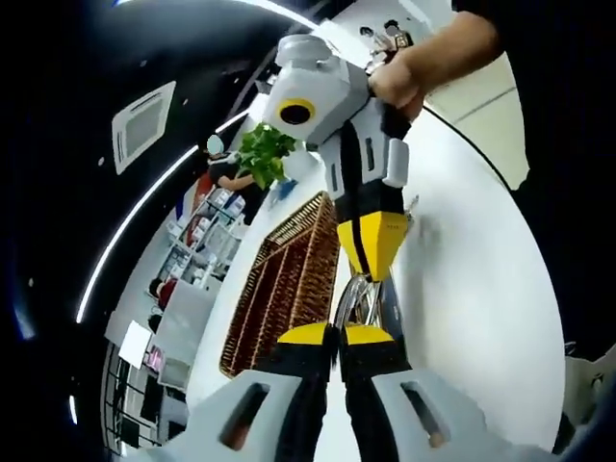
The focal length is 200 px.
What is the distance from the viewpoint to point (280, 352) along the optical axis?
0.244 ft

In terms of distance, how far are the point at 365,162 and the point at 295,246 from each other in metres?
0.248

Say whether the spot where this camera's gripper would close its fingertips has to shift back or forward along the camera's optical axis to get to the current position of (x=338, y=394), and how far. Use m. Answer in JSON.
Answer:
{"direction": "forward", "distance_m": 0.040}

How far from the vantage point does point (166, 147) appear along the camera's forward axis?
8.418 feet

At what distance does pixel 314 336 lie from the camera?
0.090 metres

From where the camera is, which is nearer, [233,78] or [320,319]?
[320,319]

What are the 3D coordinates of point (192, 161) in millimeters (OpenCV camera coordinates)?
(-3454, -1927, 4096)

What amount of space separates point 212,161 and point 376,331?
1.773 metres

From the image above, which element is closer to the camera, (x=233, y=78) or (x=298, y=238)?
(x=298, y=238)

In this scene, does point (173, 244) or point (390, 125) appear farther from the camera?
point (173, 244)

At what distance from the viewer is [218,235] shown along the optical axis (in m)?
2.444

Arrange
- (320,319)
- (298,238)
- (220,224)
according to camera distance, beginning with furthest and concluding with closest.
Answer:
1. (220,224)
2. (298,238)
3. (320,319)

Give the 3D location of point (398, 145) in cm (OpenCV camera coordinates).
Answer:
(4.7, -6.0, 11.9)

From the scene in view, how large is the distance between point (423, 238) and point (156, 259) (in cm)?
530.5

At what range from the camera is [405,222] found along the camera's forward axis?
5.23 inches

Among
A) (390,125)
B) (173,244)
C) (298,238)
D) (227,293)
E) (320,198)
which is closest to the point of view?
(390,125)

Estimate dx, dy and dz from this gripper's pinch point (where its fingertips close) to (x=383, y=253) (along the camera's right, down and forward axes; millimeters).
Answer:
(39, -39, 6)

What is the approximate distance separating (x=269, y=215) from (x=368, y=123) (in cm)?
85.3

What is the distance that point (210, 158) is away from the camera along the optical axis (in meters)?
1.415

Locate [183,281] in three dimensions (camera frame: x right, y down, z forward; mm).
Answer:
(-827, 256, 936)

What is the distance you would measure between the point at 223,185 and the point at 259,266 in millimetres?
1248

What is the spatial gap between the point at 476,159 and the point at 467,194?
58 millimetres

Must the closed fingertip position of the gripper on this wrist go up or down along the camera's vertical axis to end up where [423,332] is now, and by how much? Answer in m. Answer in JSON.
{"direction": "down", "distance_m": 0.031}

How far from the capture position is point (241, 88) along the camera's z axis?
11.534 ft

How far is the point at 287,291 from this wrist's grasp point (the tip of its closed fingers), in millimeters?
209

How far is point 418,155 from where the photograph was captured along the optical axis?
28.9cm

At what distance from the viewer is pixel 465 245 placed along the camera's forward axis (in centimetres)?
15.7
